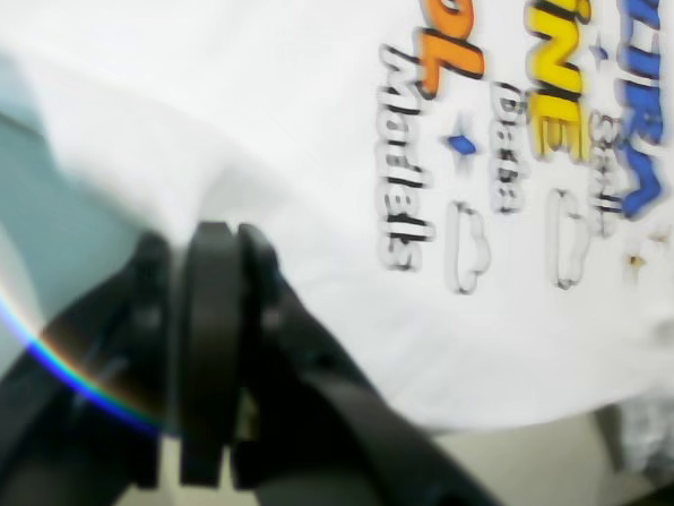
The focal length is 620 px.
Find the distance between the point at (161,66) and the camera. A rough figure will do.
Depth: 22 centimetres.

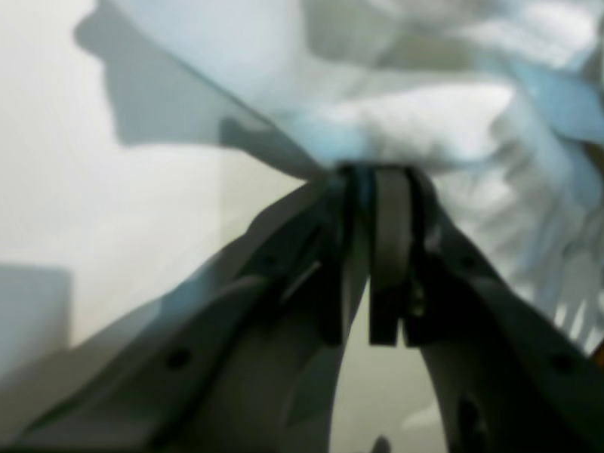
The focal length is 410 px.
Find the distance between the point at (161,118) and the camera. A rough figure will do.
Depth: 10 centimetres.

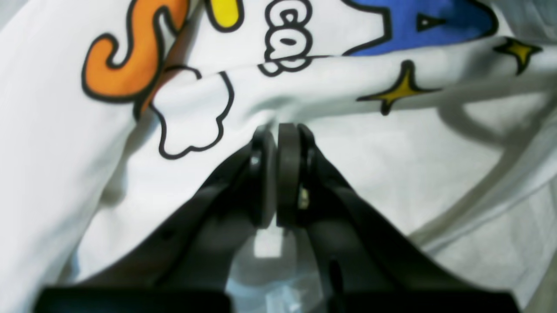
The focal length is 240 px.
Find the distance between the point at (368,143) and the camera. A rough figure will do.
Depth: 13 centimetres.

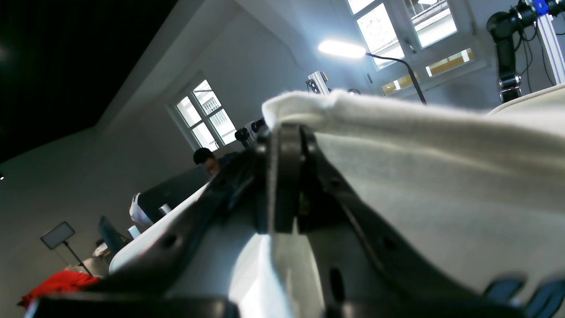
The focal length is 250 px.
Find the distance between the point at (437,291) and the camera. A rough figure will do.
Depth: 5 centimetres.

